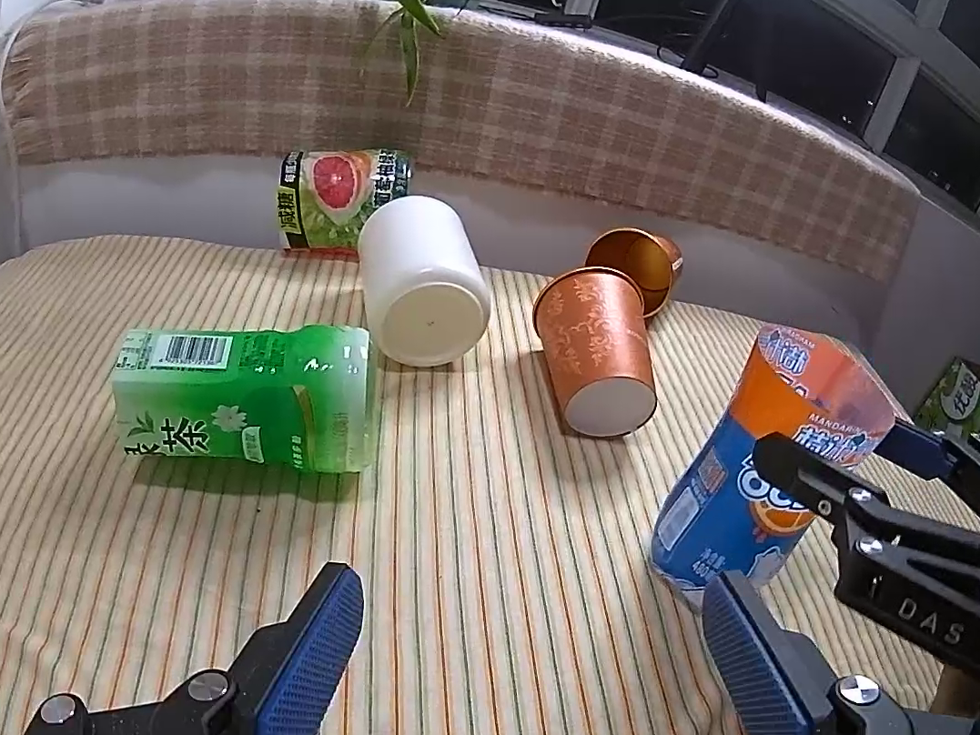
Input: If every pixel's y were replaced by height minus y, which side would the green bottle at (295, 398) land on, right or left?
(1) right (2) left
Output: 2
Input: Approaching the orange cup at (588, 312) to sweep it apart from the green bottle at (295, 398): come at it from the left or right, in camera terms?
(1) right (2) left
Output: 2
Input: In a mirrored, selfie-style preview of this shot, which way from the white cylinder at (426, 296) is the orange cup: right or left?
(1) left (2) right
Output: 1
